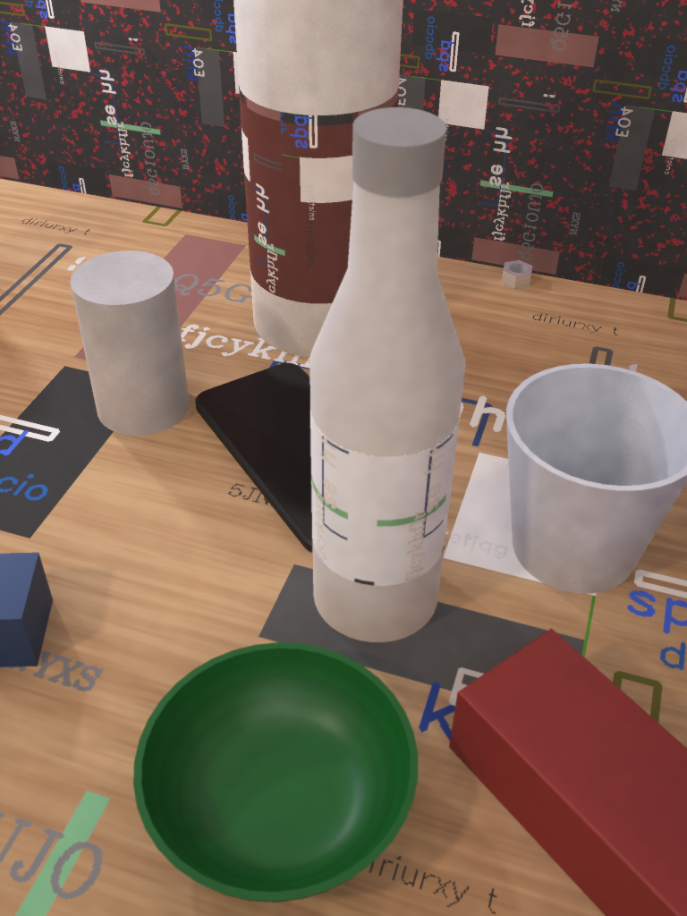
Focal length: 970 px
<question>I'd like the distance from the camera to the spot at pixel (448,224).
[A] 1424 mm
[B] 322 mm
[C] 528 mm
[D] 867 mm</question>
<answer>[D] 867 mm</answer>
<question>The bowl located at (275,772) to the spot at pixel (301,346), how far?
[A] 145 mm
[B] 288 mm
[C] 571 mm</question>
<answer>[B] 288 mm</answer>
<question>How far from the bottle located at (385,392) is the cup located at (597,446)?
[A] 98 mm
[B] 54 mm
[C] 179 mm</question>
<answer>[C] 179 mm</answer>
<question>Which of the spot at pixel (194,102) or the bowl located at (275,772) is the shorter distance from the camera?
[A] the spot at pixel (194,102)
[B] the bowl located at (275,772)</question>
<answer>[B] the bowl located at (275,772)</answer>
